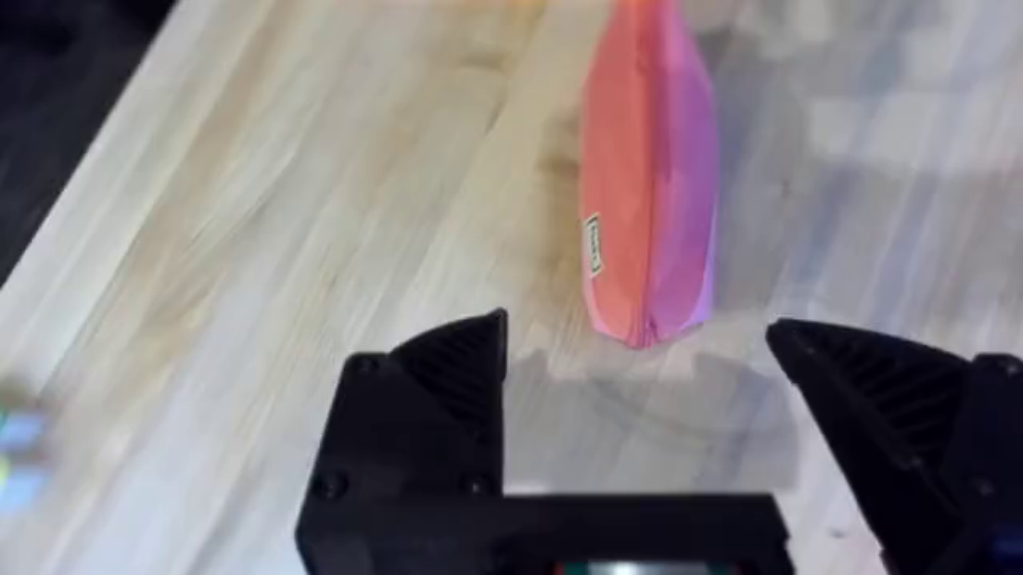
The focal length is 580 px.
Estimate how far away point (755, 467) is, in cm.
35.8
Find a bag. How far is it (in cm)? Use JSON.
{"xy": [649, 190], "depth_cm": 32.0}
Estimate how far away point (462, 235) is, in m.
0.422
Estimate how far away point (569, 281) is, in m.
0.402
